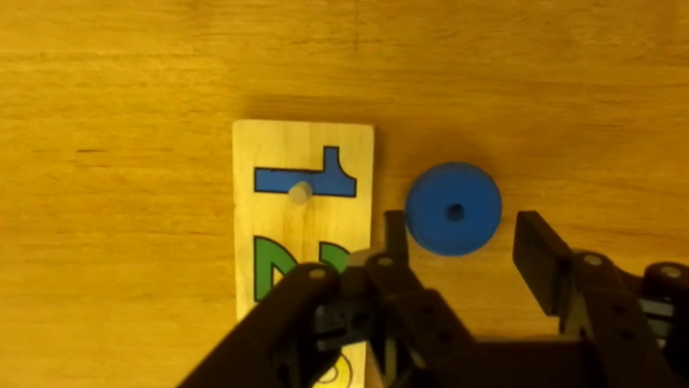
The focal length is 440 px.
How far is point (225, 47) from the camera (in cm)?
17.0
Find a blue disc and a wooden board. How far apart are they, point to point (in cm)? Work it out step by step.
Blue disc: at (453, 194), depth ~ 16.7 cm
Wooden board: at (277, 218), depth ~ 17.7 cm
Offset in the image plane ~ 6.9 cm
Depth offset = 17.7 - 16.7 = 1.0 cm
Total distance = sqrt(offset in the image plane**2 + depth offset**2) = sqrt(6.9**2 + 1.0**2) = 7.0 cm
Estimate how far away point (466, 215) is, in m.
0.169
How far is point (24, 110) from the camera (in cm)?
17.7
